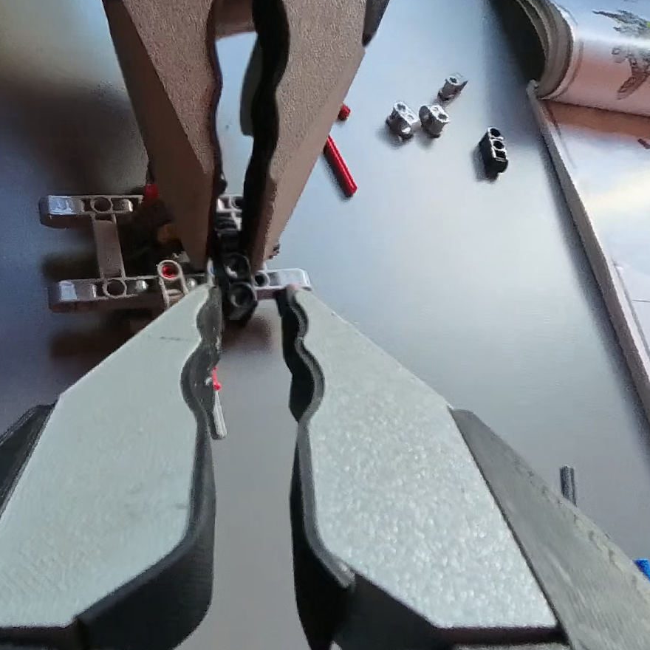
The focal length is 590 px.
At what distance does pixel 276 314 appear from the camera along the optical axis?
0.215 meters

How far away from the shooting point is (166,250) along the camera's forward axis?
0.647 feet

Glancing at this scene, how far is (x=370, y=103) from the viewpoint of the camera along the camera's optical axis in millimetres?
295

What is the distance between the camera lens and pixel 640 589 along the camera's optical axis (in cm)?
7.2

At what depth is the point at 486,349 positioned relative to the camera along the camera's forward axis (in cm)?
23.9

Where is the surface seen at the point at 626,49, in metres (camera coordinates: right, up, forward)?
(0.144, 0.134, 0.319)

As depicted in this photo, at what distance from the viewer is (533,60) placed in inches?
14.06

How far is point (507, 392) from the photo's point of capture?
231 mm

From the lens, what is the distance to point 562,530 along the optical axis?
0.258 ft

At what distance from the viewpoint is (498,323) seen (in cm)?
24.8
